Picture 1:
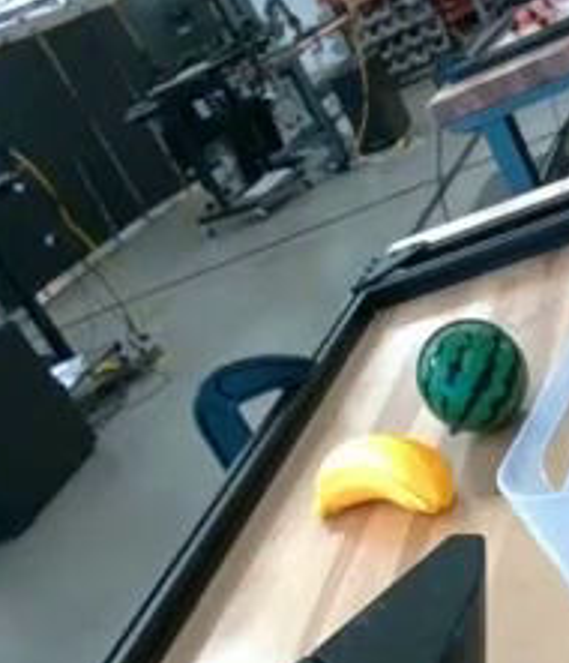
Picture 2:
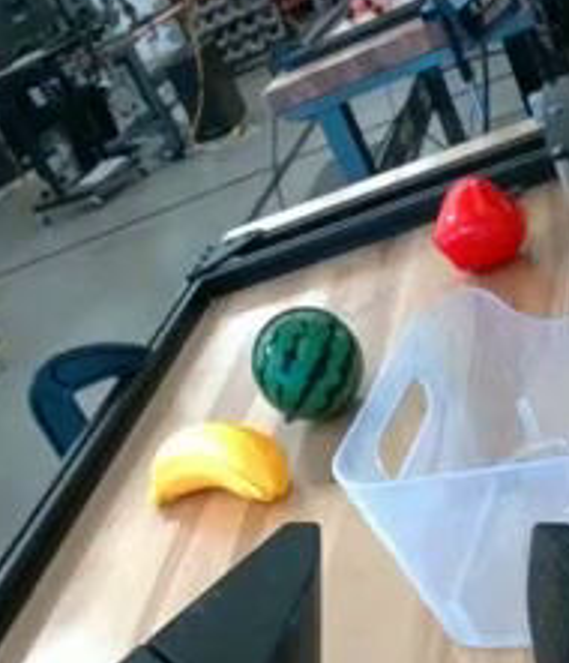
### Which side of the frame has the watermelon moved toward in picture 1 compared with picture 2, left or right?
Right.

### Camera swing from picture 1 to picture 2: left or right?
Right.

